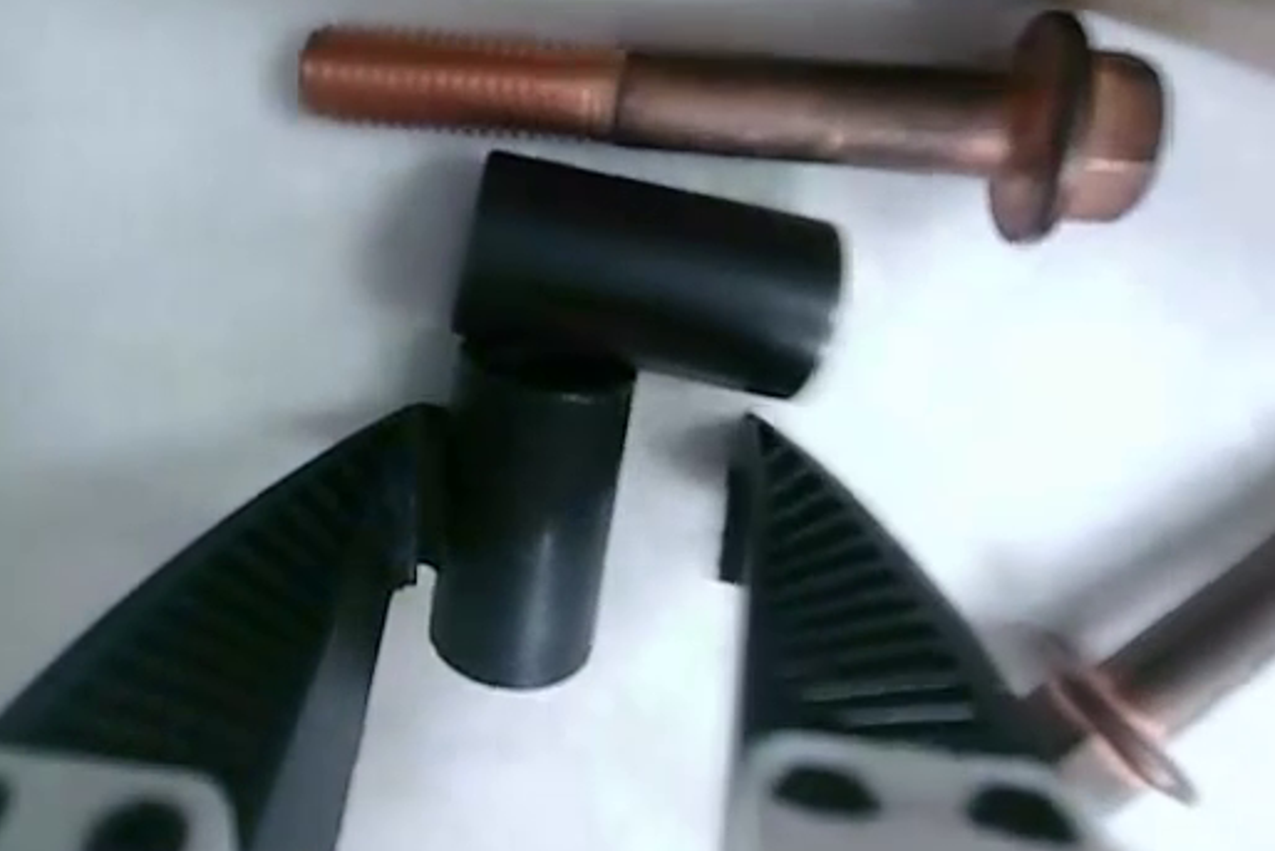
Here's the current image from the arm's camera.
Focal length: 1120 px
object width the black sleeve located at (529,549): 2.0 cm
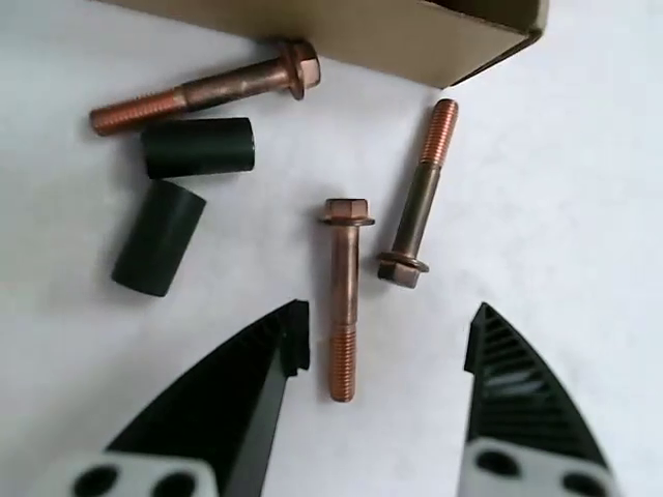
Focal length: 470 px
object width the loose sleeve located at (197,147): 1.8 cm
